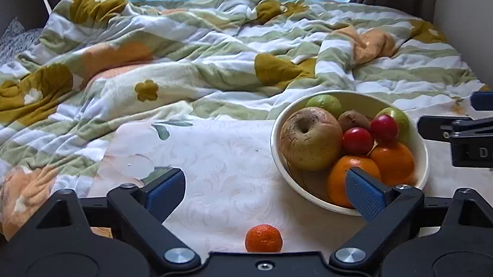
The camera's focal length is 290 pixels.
Does the dull russet apple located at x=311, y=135 span less than 10 centimetres in width? Return a boolean.
true
Work out the camera-relative left/right, up/down and forward/back move that takes the fruit bowl located at x=347, y=99 to the spot where the dull russet apple located at x=311, y=135 is. I need it in centimeters.
left 6.8 centimetres, down 4.0 centimetres and back 10.2 centimetres
